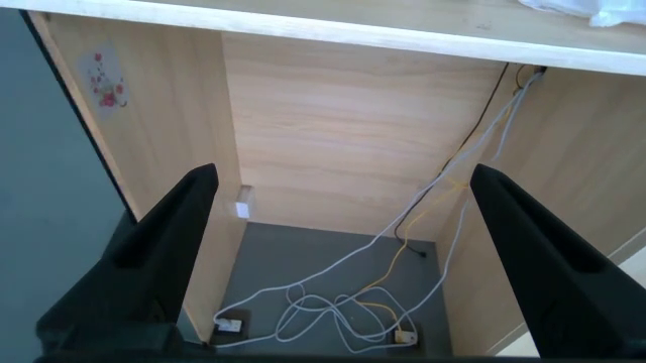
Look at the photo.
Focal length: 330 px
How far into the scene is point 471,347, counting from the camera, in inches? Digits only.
40.1
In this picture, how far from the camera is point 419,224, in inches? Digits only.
51.5
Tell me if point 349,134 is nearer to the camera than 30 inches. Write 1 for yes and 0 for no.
0
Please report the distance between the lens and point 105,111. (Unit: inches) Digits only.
17.3
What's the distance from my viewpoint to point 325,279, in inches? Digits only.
49.0
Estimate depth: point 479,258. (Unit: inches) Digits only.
40.0
